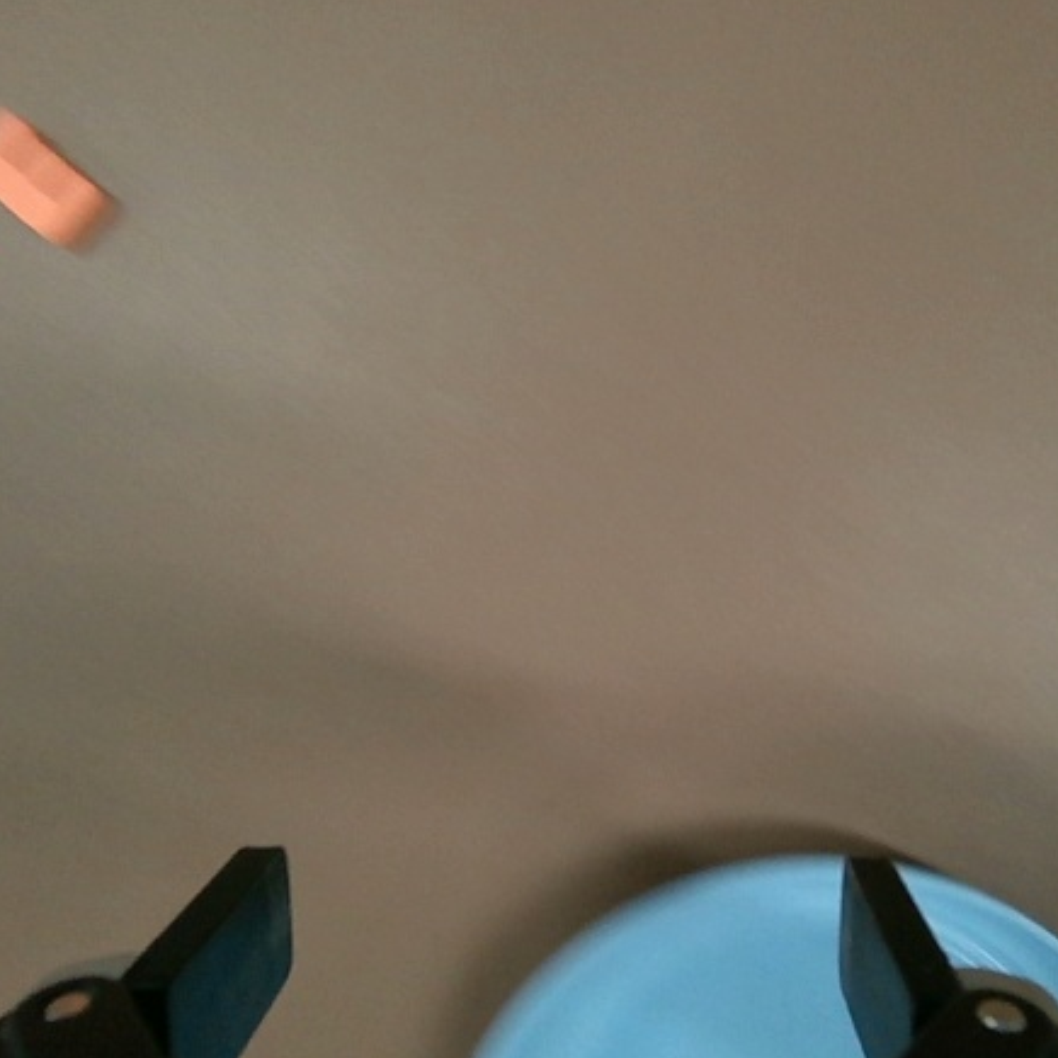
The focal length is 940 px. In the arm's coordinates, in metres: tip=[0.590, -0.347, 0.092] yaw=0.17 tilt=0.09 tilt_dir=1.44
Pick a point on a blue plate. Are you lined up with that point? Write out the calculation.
Blue plate: at (697, 1005)
Spot straight below the gripper: (581, 767)
Error right in the image ≈ 0.030 m
Error up in the image ≈ -0.065 m
Image right, in the arm's axes = (cos(yaw), sin(yaw)) = (cos(0.17), sin(0.17)) = (0.986, 0.169)
Image up, in the arm's axes = (-sin(yaw), cos(yaw)) = (-0.169, 0.986)
Move = error right * image right + error up * image up = 0.030 * (0.986, 0.169) + (-0.065) * (-0.169, 0.986) = (0.041, -0.059) m
Target = tip + move = (0.590, -0.347) + (0.041, -0.059) = (0.631, -0.406) m
Distance to move = sqrt(0.041^2 + (-0.059)^2) = 0.072 m
Lined up (within 0.02 m)? 0.072 >= 0.02, so no
